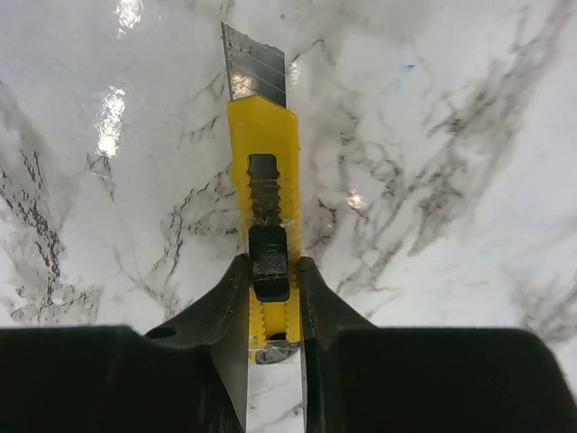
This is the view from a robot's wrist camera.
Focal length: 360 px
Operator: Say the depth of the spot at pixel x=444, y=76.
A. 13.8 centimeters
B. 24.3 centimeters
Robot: A
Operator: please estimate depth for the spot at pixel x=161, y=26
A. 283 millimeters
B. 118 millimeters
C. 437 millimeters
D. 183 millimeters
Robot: B
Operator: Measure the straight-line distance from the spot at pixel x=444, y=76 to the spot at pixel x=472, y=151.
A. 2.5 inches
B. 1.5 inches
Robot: B
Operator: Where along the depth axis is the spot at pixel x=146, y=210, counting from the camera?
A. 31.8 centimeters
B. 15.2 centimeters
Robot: B
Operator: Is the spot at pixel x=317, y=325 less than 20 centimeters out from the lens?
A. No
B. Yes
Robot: B
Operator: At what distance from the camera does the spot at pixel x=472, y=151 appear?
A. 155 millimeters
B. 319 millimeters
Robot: A
